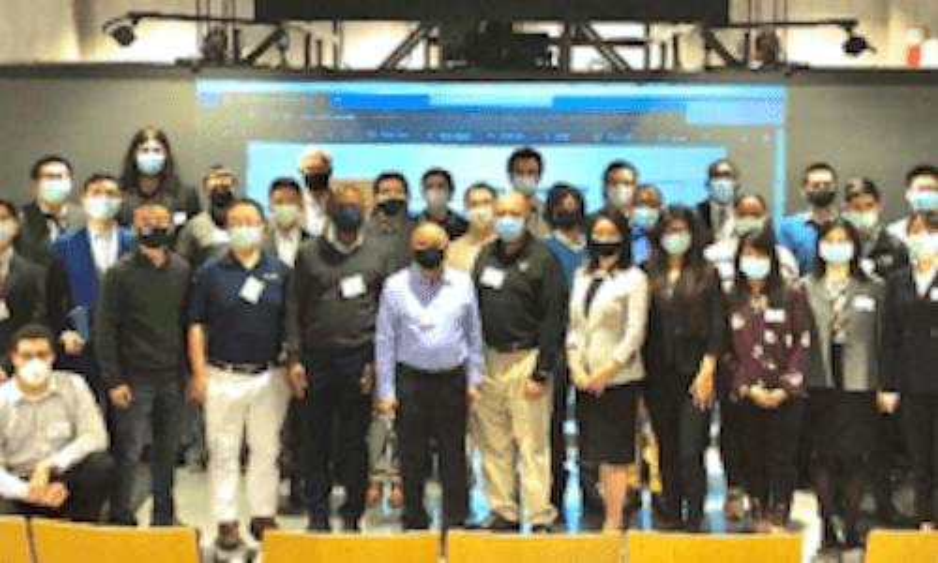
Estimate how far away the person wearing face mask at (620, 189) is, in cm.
799.6
